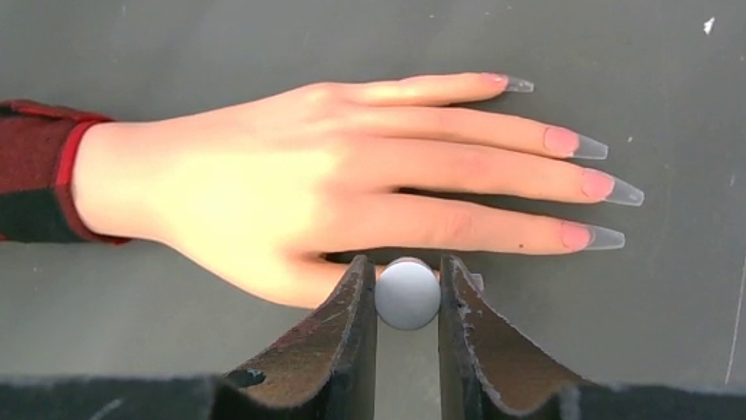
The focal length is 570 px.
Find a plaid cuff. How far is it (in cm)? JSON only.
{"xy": [19, 144], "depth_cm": 21.9}
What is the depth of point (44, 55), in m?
0.293
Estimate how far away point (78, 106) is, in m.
0.279
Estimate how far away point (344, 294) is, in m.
0.114
